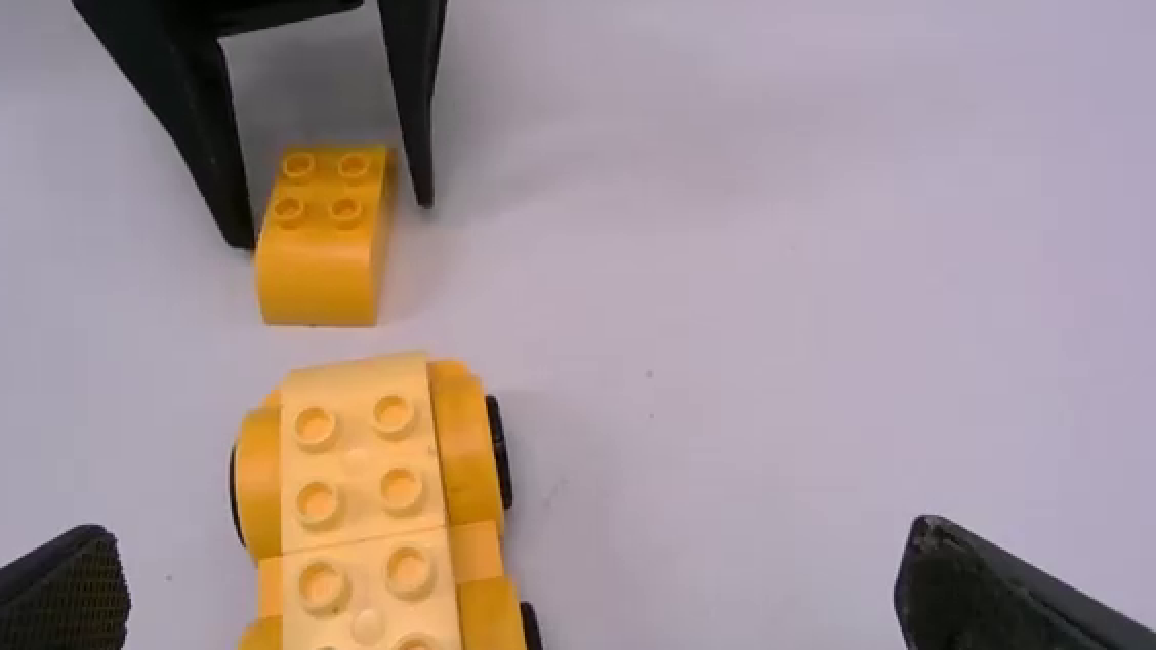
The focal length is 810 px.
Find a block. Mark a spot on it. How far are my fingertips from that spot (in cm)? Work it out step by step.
Where the fingertips would meet: pixel (508, 567), depth ≈ 9.5 cm
Block: pixel (320, 257), depth ≈ 21.6 cm
Ahead = object depth - fingertip depth = 21.6 - 9.5 = 12.1 cm
Right of the fingertips ≈ -5.0 cm
Down from the fingertips ≈ -3.9 cm
Straight-line distance = √(ahead² + right² + down²) = √(12.1² + (-5.0)² + (-3.9)²) = 13.7 cm
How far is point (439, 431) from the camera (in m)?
0.171
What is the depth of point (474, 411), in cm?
17.6
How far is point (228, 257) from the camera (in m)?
0.243
